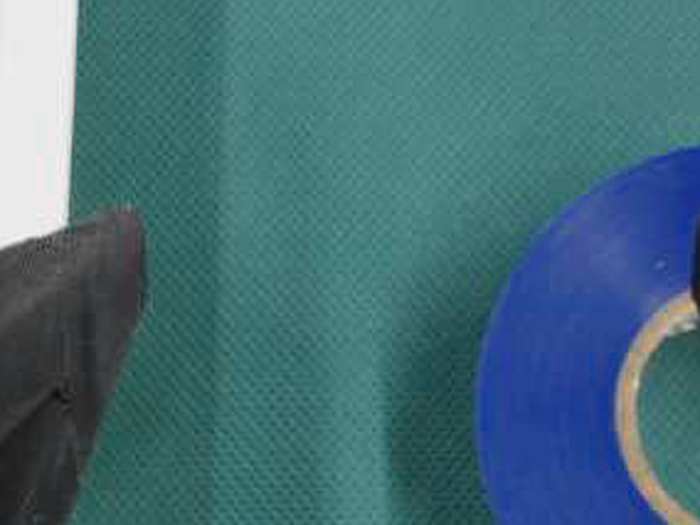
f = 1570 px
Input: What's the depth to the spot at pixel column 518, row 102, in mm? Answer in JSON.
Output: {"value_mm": 239}
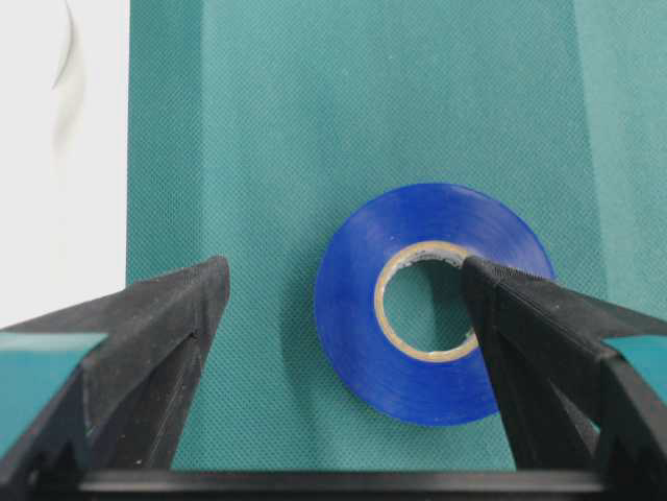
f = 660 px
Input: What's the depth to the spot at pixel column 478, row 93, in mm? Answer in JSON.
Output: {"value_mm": 235}
